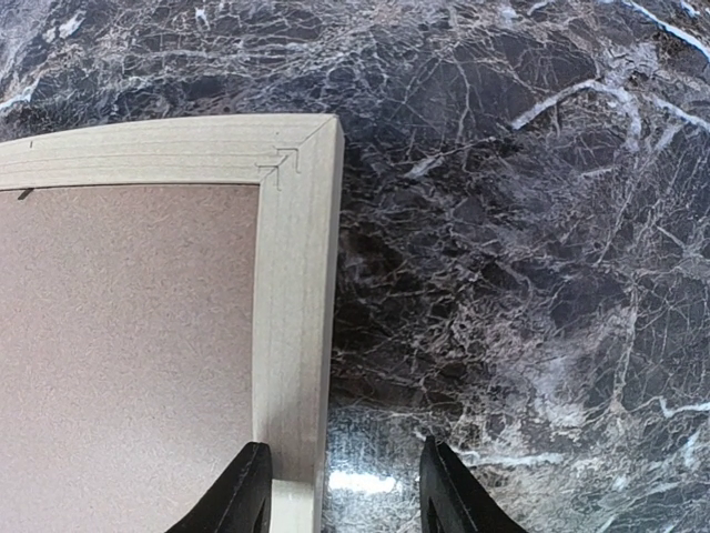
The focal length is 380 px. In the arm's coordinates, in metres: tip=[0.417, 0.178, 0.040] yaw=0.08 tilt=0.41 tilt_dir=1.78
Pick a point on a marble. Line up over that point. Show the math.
Marble: at (524, 299)
Going straight down, the gripper lands at: (351, 420)
Gap right in the picture ≈ 0.056 m
Gap up in the picture ≈ 0.040 m
Picture right, in the arm's axes = (cos(yaw), sin(yaw)) = (cos(0.08), sin(0.08)) = (0.997, 0.080)
Picture up, in the arm's axes = (-sin(yaw), cos(yaw)) = (-0.080, 0.997)
Move = gap right × picture right + gap up × picture up = 0.056 × (0.997, 0.080) + 0.040 × (-0.080, 0.997) = (0.053, 0.044) m
New position = tip + move = (0.417, 0.178) + (0.053, 0.044) = (0.470, 0.222) m
Distance to move = √(0.053² + 0.044²) = 0.069 m
Lined up before moving (within 0.02 m)? 0.069 ≥ 0.02, so no
